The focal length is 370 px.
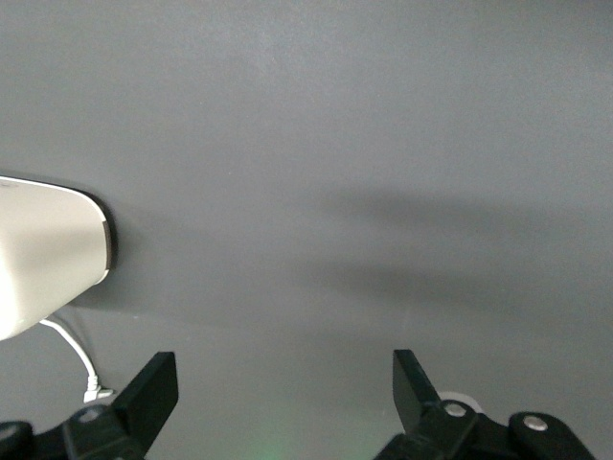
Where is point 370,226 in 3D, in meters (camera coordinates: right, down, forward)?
(0.074, -0.009, 0.456)

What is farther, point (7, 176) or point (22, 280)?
point (7, 176)

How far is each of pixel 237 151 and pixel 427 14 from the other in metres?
0.25

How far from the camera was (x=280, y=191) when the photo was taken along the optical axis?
1.487 feet

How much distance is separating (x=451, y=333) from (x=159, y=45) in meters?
0.50

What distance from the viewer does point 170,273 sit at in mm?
507

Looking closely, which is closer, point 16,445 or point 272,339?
point 16,445

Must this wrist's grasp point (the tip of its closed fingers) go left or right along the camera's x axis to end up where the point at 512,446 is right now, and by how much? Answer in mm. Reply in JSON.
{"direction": "right", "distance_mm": 64}

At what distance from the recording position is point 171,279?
0.51 metres

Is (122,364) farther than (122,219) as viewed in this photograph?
Yes

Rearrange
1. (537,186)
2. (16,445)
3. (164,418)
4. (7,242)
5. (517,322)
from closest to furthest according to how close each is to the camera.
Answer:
(16,445)
(164,418)
(7,242)
(537,186)
(517,322)

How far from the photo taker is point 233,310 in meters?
0.52

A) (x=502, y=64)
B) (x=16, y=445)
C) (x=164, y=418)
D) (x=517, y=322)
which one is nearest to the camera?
(x=16, y=445)

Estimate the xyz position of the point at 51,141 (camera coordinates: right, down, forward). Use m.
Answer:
(-0.324, -0.116, 0.462)

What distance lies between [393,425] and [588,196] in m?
0.40

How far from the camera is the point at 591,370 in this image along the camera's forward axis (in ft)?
1.60

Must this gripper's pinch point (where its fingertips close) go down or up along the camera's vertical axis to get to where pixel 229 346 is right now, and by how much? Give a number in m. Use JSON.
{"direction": "down", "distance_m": 0.100}

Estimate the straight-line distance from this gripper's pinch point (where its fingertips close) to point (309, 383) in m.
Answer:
0.41

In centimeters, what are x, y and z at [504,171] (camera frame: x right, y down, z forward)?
(22.0, -7.1, 41.7)

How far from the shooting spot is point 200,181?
459 millimetres

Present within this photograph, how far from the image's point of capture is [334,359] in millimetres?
525

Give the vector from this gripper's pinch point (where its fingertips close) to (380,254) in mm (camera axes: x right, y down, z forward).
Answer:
(100, -37, 302)

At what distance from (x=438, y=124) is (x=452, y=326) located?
10.23 inches

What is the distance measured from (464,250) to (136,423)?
416mm

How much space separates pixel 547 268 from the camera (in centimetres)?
44.9

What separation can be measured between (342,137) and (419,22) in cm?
13.9

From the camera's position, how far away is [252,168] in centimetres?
44.7
